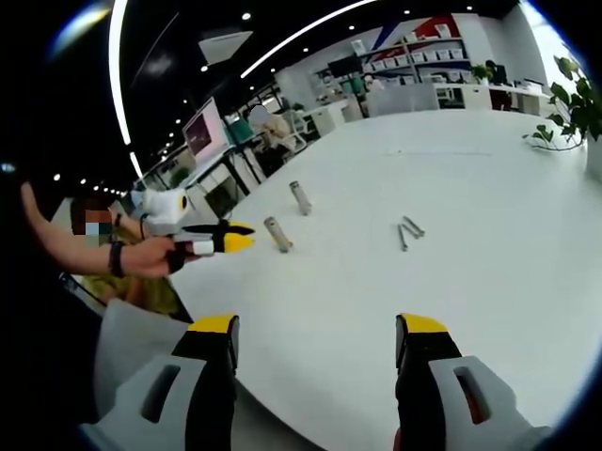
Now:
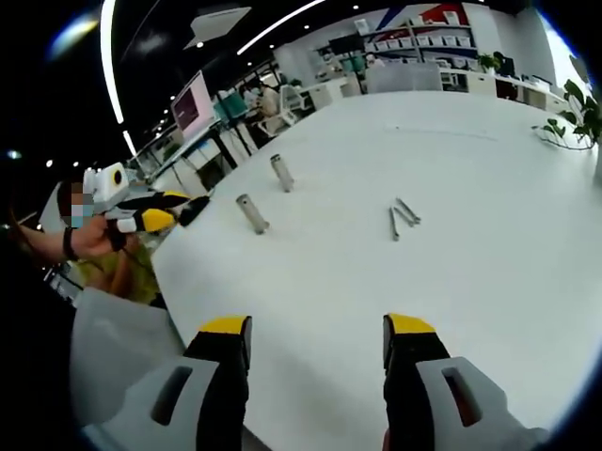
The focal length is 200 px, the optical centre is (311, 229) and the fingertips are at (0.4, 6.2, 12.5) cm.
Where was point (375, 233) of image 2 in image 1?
[385, 248]
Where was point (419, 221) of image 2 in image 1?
[423, 233]
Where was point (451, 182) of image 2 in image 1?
[449, 199]
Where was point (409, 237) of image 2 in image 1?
[416, 249]
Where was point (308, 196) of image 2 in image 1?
[324, 218]
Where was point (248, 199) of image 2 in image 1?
[275, 221]
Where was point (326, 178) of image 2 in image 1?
[341, 202]
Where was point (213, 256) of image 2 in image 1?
[241, 273]
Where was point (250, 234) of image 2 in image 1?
[275, 253]
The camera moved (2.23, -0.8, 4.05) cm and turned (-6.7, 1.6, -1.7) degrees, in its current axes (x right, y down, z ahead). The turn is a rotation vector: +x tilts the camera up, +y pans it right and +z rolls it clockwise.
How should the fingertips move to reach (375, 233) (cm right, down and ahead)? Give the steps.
Match in image 1: (385, 248)
Lens distortion: small
With the camera's turn undone = (385, 248) rotated by (6.7, -1.6, 1.7) degrees = (378, 227)
Parallax in y = 227 - 233 = -6 px, too small to triangulate
Estimated depth ≈ 21.7 cm
Right of the camera ≈ 7.2 cm
Down from the camera ≈ 0.5 cm
From the fingertips = (right, down, depth) - fingertips = (7.2, 0.5, 21.7) - (0.4, 6.2, 12.5) = (6.8, -5.7, 9.2) cm
Between the fingers? no
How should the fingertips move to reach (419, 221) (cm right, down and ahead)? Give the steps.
Match in image 1: (423, 233)
Lens distortion: too large to triangulate
Estimated depth ≈ 20.2 cm
Right of the camera ≈ 12.1 cm
Down from the camera ≈ -0.9 cm
From the fingertips = (right, down, depth) - fingertips = (12.1, -0.9, 20.2) - (0.4, 6.2, 12.5) = (11.7, -7.1, 7.7) cm
Between the fingers? no
